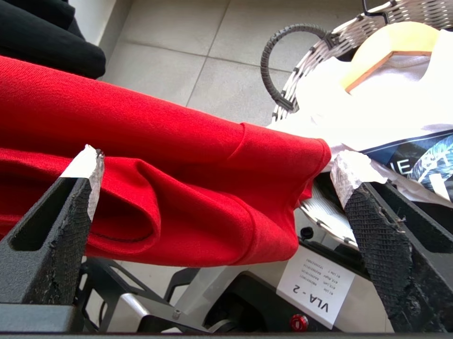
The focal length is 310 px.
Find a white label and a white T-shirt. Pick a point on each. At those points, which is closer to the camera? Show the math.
White label: pixel (315, 281), depth ≈ 51.5 cm
White T-shirt: pixel (414, 118), depth ≈ 38.3 cm
Depths: 38.3 < 51.5
Closer to the camera: white T-shirt
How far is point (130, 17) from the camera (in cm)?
151.7
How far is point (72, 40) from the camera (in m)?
0.49
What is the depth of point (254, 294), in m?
0.58
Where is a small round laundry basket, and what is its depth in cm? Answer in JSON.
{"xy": [345, 39], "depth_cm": 48.5}
